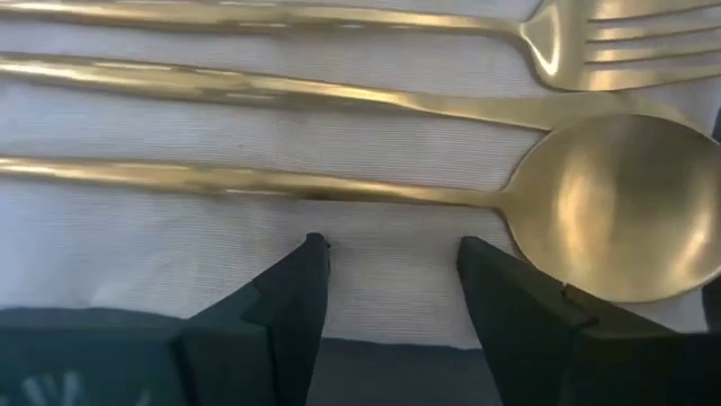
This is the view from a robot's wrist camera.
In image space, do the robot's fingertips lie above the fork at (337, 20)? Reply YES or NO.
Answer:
NO.
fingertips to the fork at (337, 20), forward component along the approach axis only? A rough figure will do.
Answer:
Approx. 18 mm.
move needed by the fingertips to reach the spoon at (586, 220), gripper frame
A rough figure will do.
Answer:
Right by 54 mm, up by 15 mm and back by 1 mm.
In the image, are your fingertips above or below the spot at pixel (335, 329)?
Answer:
Above.
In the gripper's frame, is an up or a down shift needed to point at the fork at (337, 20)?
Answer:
Up.
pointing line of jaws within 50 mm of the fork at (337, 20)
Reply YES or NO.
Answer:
NO.
